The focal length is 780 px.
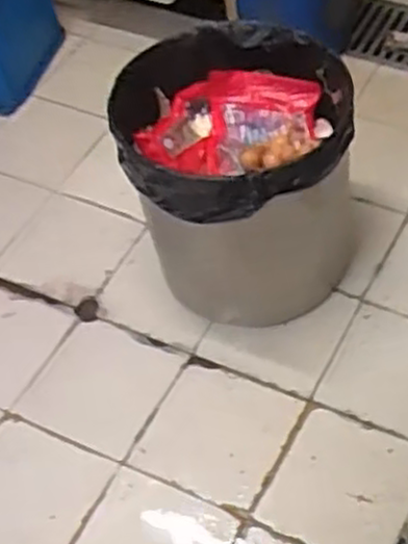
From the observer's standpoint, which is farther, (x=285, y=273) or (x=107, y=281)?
(x=107, y=281)

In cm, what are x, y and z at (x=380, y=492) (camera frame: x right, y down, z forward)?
(35.9, 45.1, 152.5)

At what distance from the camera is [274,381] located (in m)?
1.694

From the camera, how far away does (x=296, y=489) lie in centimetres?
156.2

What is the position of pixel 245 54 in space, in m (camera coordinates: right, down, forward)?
(0.092, -0.455, 1.689)

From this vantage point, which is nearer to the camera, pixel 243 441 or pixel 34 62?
pixel 243 441

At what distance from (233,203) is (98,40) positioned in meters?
1.140

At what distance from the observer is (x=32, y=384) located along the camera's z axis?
1.793m

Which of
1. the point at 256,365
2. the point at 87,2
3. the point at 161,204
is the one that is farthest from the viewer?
the point at 87,2

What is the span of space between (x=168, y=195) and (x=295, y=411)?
0.538 m

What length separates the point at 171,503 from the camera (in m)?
1.582

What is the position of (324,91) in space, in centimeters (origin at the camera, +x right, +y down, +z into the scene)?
(25.9, -38.3, 167.1)

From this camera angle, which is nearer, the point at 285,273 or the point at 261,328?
the point at 285,273

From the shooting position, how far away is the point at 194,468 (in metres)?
1.615

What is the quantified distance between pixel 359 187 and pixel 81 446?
35.64 inches

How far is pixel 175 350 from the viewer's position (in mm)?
1796

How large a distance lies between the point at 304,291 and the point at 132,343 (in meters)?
0.422

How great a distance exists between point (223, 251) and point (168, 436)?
0.421 meters

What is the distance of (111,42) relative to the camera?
237.1cm

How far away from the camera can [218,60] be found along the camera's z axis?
1702mm

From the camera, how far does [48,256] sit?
196.0 cm

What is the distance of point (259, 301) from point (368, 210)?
0.440m

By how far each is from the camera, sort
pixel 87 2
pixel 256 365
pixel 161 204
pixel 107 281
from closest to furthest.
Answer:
pixel 161 204 → pixel 256 365 → pixel 107 281 → pixel 87 2
